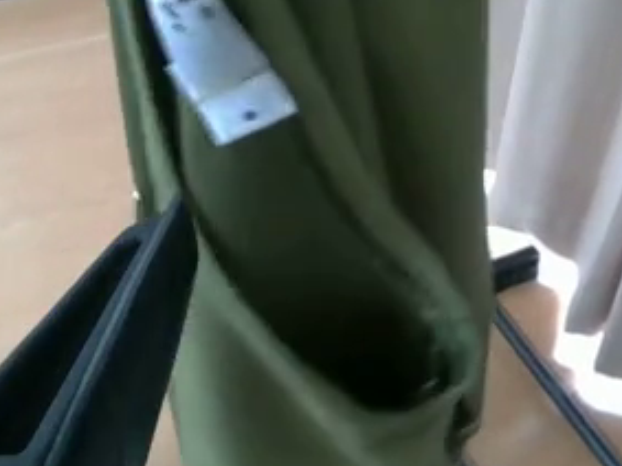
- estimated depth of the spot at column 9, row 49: 155 centimeters
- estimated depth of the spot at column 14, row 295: 107 centimeters
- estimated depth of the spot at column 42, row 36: 157 centimeters
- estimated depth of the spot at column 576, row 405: 80 centimeters
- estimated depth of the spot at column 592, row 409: 80 centimeters
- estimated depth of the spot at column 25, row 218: 118 centimeters
